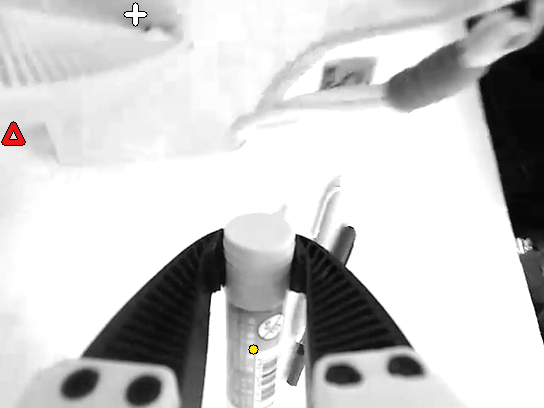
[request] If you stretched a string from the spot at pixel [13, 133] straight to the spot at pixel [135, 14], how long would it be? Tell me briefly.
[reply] About 11.4 cm, straight-line.
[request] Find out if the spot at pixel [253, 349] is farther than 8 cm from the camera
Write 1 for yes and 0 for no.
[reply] 1
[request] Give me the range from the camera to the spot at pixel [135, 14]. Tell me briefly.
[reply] I'd estimate 27.1 cm.
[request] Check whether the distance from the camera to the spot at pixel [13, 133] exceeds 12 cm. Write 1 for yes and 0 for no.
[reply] 1
